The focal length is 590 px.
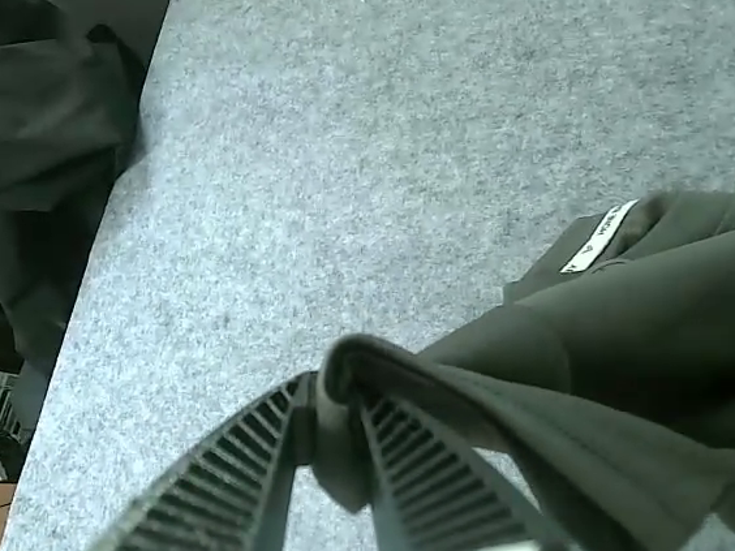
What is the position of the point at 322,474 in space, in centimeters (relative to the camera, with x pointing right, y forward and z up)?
(-1.0, 12.4, -4.2)

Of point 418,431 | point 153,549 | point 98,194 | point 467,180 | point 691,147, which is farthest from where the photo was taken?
point 98,194

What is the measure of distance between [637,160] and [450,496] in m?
0.234

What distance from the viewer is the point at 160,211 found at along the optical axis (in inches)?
16.92

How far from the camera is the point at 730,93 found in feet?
0.875

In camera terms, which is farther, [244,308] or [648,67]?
[244,308]

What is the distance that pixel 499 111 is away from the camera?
0.320 metres

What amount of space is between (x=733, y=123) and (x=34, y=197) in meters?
0.446

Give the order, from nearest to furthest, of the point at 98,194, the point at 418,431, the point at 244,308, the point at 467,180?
the point at 418,431
the point at 467,180
the point at 244,308
the point at 98,194

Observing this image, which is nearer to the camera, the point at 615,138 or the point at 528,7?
the point at 615,138

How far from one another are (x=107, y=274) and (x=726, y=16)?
412mm

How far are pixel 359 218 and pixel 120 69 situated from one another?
1.665 feet

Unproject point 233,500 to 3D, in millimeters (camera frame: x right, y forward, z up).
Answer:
(-21, 91, -35)

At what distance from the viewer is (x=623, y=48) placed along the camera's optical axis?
297 millimetres

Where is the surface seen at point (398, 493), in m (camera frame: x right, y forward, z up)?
(0.005, 0.094, -0.035)

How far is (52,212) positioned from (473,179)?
33.7cm

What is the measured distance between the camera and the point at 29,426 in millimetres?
875

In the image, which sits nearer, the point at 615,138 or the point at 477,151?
the point at 615,138

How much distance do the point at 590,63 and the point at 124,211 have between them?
1.109 ft

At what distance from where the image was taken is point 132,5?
0.653m

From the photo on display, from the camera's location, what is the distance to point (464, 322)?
0.293m

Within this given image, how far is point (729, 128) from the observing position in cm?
26.3

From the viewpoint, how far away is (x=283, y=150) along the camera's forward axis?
38.9 centimetres
